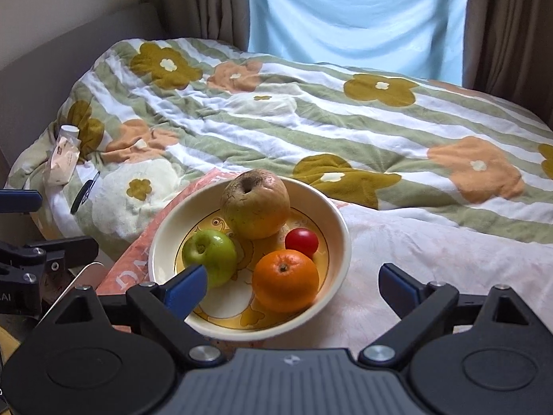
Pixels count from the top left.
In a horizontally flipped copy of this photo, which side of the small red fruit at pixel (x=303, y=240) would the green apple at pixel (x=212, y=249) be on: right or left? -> Right.
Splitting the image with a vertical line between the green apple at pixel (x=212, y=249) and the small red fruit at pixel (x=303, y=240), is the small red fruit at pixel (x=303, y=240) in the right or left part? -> Right.
